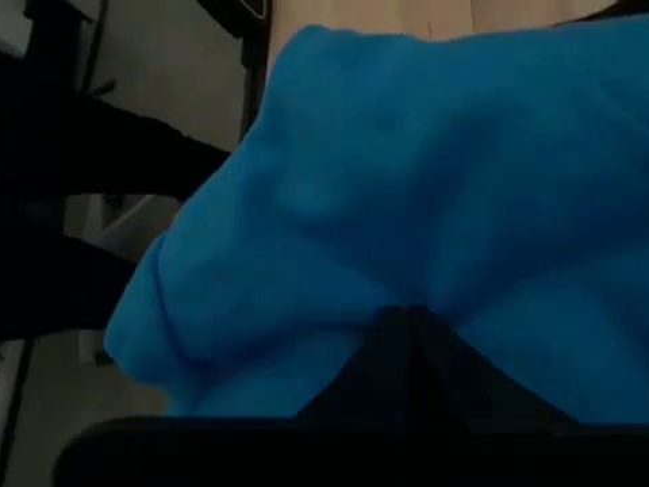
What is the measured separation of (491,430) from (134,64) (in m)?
2.37

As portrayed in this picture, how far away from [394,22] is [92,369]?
5.776ft

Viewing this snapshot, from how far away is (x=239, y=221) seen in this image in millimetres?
113

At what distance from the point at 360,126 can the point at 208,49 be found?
1.92 metres

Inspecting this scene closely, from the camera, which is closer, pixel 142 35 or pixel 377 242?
pixel 377 242

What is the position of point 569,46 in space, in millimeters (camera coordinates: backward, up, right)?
(-94, 45, 56)

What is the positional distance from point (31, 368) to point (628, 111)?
2.26 meters

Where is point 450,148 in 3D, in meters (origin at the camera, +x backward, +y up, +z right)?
(-0.096, 0.021, 0.028)

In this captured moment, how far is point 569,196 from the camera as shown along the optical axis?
9.2cm

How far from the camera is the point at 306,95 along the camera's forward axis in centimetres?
11.3

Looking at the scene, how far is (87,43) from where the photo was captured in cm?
231.1

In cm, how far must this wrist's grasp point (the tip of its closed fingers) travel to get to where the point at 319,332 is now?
2.2

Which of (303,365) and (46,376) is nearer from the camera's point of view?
(303,365)

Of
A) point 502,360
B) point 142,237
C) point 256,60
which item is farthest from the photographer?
point 142,237

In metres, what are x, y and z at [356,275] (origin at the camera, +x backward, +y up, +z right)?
(-0.109, -0.008, 0.008)

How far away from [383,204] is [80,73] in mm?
2622

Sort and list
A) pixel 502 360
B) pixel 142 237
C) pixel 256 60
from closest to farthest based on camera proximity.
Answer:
pixel 502 360
pixel 256 60
pixel 142 237

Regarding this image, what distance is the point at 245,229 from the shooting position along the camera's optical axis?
0.370 ft

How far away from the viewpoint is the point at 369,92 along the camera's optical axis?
10.5cm

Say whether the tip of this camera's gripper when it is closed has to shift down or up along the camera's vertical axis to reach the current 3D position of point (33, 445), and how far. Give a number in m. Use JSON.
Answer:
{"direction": "down", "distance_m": 0.754}

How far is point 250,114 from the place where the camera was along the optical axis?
31.3 centimetres

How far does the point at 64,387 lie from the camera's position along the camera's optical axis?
1.74 meters

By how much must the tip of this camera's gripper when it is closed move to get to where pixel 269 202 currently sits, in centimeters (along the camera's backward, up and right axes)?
(-0.6, 3.0, -3.4)

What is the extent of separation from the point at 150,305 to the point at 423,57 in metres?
0.09

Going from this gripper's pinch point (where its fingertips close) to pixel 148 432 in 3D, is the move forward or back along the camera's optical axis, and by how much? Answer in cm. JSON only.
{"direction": "back", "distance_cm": 7.2}

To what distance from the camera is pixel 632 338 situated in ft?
0.30

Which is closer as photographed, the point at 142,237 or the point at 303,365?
the point at 303,365
